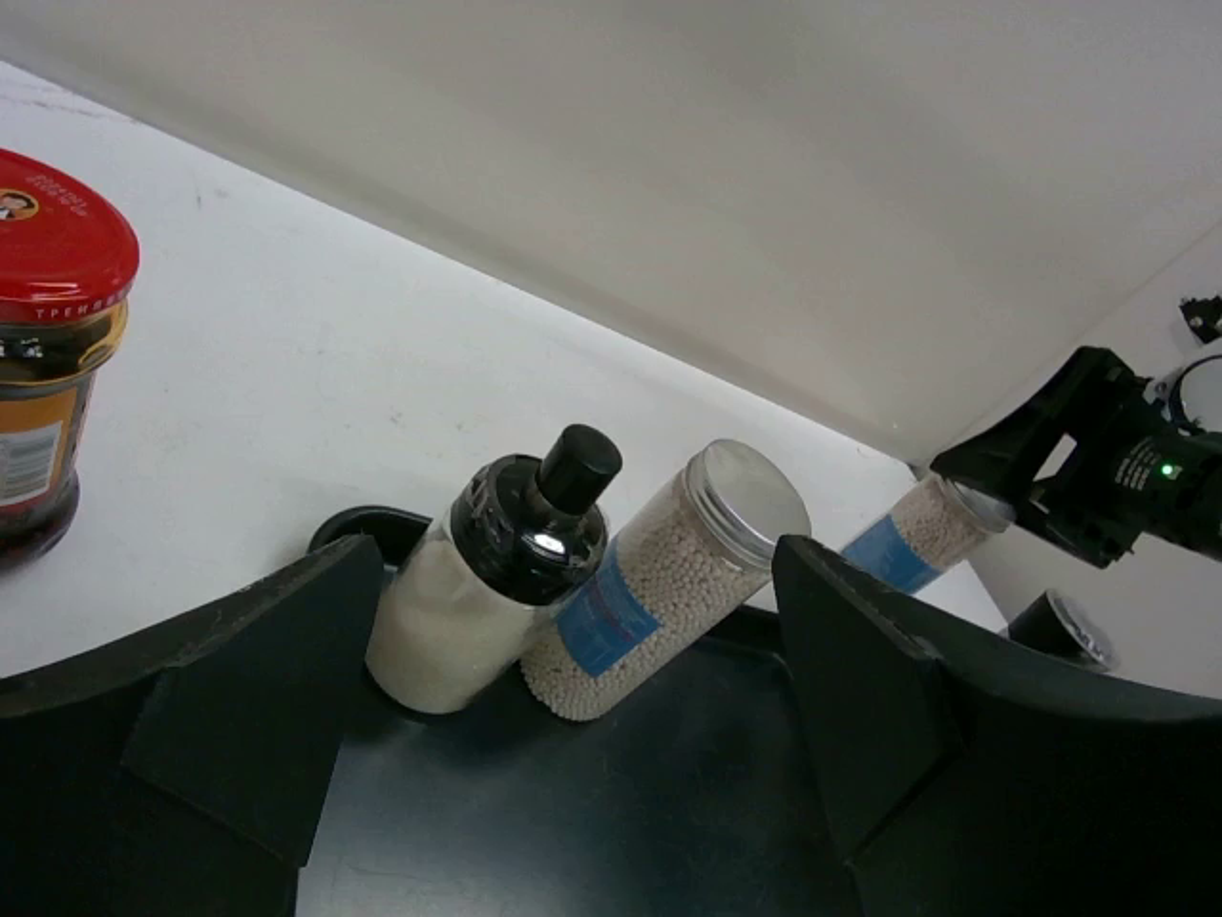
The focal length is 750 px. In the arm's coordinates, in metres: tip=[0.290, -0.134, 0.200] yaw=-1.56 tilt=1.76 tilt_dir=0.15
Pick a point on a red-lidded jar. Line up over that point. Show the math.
Red-lidded jar: pixel (69, 253)
Where the gripper would land: (265, 894)
Gap right in the image: about -0.130 m
Gap up in the image: about 0.081 m
Image right, in the arm's axes = (cos(yaw), sin(yaw)) = (cos(-1.56), sin(-1.56)) = (0.011, -1.000)
Image up, in the arm's axes = (-sin(yaw), cos(yaw)) = (1.000, 0.011)
Move = gap right * image right + gap up * image up = -0.130 * (0.011, -1.000) + 0.081 * (1.000, 0.011) = (0.080, 0.131) m
New position = tip + move = (0.290, -0.134) + (0.080, 0.131) = (0.370, -0.003) m
Distance to move = sqrt(0.080^2 + 0.131^2) = 0.153 m
Lined up to begin with (within 0.02 m)? 0.153 >= 0.02, so no
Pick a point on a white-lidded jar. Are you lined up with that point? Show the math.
White-lidded jar: pixel (690, 558)
Where the gripper would land: (265, 894)
Gap right in the image: about 0.091 m
Gap up in the image: about 0.103 m
Image right, in the arm's axes = (cos(yaw), sin(yaw)) = (cos(-1.56), sin(-1.56)) = (0.011, -1.000)
Image up, in the arm's axes = (-sin(yaw), cos(yaw)) = (1.000, 0.011)
Move = gap right * image right + gap up * image up = 0.091 * (0.011, -1.000) + 0.103 * (1.000, 0.011) = (0.104, -0.090) m
New position = tip + move = (0.290, -0.134) + (0.104, -0.090) = (0.394, -0.224) m
Distance to move = sqrt(0.104^2 + (-0.090)^2) = 0.138 m
Lined up (within 0.02 m)? 0.138 >= 0.02, so no
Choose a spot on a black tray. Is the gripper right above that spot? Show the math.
Black tray: pixel (676, 807)
Where the gripper would land: (265, 894)
Gap right in the image: about 0.176 m
Gap up in the image: about 0.081 m
Image right, in the arm's axes = (cos(yaw), sin(yaw)) = (cos(-1.56), sin(-1.56)) = (0.011, -1.000)
Image up, in the arm's axes = (-sin(yaw), cos(yaw)) = (1.000, 0.011)
Move = gap right * image right + gap up * image up = 0.176 * (0.011, -1.000) + 0.081 * (1.000, 0.011) = (0.083, -0.175) m
New position = tip + move = (0.290, -0.134) + (0.083, -0.175) = (0.373, -0.309) m
Distance to move = sqrt(0.083^2 + (-0.175)^2) = 0.194 m
Lined up (within 0.02 m)? 0.194 >= 0.02, so no
